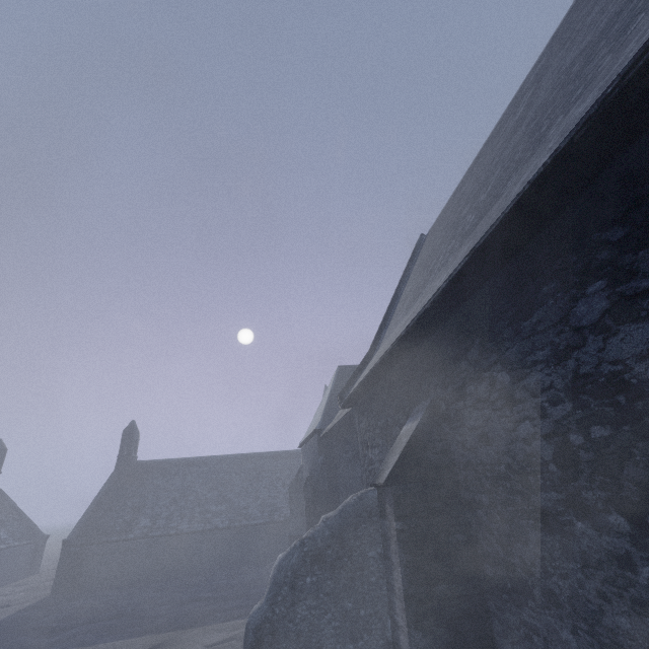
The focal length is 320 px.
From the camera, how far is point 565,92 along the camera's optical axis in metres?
4.27

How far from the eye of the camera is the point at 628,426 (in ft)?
8.01

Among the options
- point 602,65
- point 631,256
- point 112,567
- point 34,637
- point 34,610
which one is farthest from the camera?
point 112,567

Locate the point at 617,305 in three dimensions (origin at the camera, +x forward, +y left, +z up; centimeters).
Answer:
(252, -227, 15)

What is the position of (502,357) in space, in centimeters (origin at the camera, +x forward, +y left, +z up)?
(371, -204, -38)

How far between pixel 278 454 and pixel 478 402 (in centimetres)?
3468

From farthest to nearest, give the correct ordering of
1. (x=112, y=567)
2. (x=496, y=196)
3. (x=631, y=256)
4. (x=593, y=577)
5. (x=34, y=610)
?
(x=112, y=567)
(x=34, y=610)
(x=496, y=196)
(x=593, y=577)
(x=631, y=256)

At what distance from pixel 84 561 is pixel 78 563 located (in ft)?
1.18

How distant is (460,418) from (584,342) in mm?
2085

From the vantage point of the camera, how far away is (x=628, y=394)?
2.44 meters

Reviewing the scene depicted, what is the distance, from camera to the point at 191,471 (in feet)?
105

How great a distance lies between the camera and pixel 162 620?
15.4 meters

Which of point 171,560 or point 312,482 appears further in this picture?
point 171,560

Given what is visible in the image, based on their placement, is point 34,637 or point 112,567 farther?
point 112,567

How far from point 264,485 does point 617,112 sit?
112ft

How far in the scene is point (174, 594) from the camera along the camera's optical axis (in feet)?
64.4

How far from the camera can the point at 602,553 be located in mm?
2623

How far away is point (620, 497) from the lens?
250cm

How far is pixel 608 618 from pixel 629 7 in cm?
595

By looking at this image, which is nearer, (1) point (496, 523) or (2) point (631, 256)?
(2) point (631, 256)

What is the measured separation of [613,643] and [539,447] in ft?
4.77

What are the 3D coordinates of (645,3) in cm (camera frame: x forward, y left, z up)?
(316, -313, 313)

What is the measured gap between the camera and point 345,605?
6.52 m
